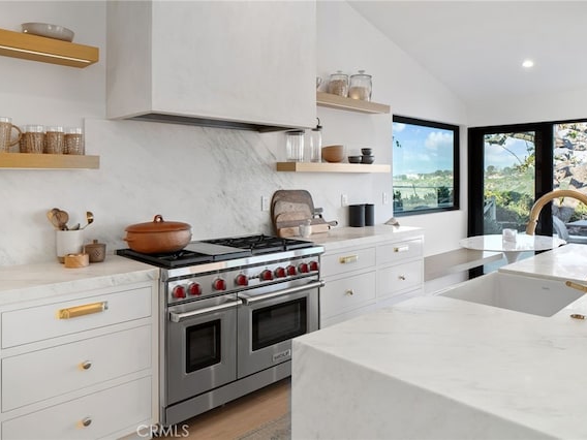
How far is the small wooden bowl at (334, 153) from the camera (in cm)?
396.3
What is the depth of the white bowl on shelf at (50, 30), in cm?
238.1
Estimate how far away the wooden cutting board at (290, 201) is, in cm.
379.9
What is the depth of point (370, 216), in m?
4.379
